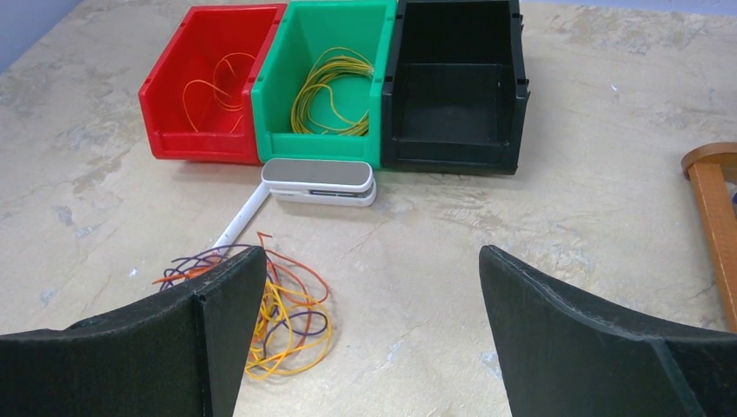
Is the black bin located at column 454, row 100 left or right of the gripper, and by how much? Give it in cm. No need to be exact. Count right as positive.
9
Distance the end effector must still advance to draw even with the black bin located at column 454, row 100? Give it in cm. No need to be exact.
28
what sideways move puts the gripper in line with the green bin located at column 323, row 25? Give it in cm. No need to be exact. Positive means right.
-6
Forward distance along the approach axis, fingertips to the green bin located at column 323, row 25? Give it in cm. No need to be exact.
35
